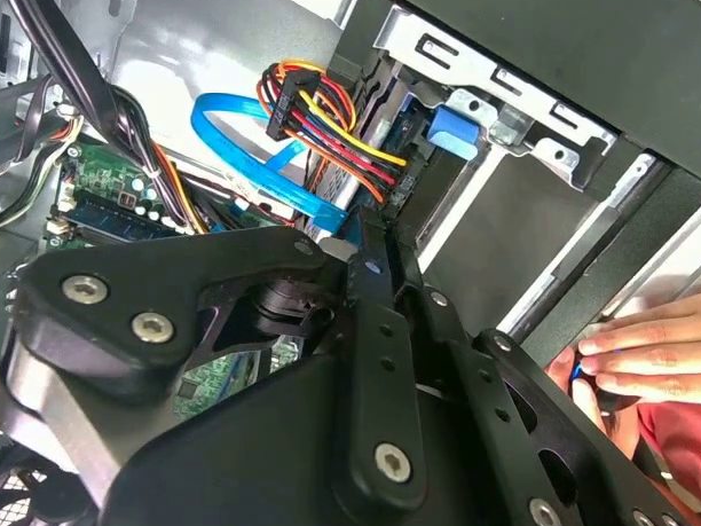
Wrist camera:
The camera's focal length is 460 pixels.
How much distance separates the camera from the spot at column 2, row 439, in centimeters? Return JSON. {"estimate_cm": 33.7}
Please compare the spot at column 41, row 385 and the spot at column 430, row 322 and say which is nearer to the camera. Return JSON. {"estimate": "spot at column 41, row 385"}
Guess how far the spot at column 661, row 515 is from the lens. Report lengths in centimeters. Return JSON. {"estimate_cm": 8.1}
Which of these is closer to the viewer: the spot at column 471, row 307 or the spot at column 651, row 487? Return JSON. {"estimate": "spot at column 651, row 487"}
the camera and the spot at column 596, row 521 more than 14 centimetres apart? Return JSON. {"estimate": false}
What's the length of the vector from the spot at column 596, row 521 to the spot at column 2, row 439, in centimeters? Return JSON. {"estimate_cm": 40.9}
